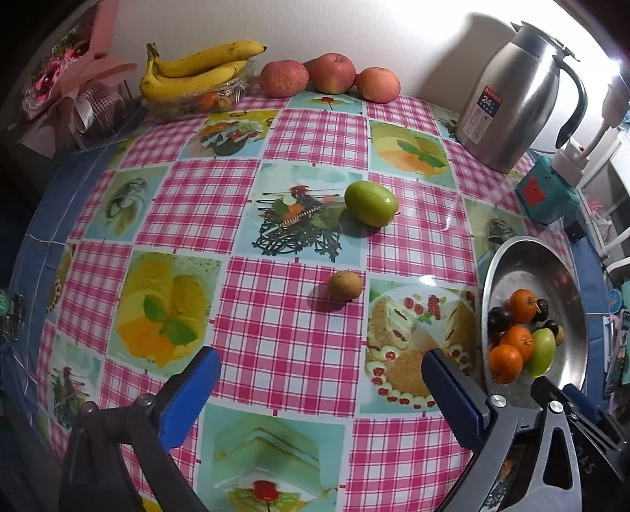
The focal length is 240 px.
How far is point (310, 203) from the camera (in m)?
0.230
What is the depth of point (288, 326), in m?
0.187
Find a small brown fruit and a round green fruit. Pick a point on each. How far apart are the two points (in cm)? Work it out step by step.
Small brown fruit: pixel (345, 286), depth ≈ 17.8 cm
Round green fruit: pixel (370, 203), depth ≈ 19.6 cm
Difference across the image ≈ 7.3 cm
Depth difference = 19.6 - 17.8 = 1.8 cm
Straight-line distance = √(difference across the image² + depth difference²) = √(7.3² + 1.8²) = 7.5 cm
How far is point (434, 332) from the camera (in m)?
0.190
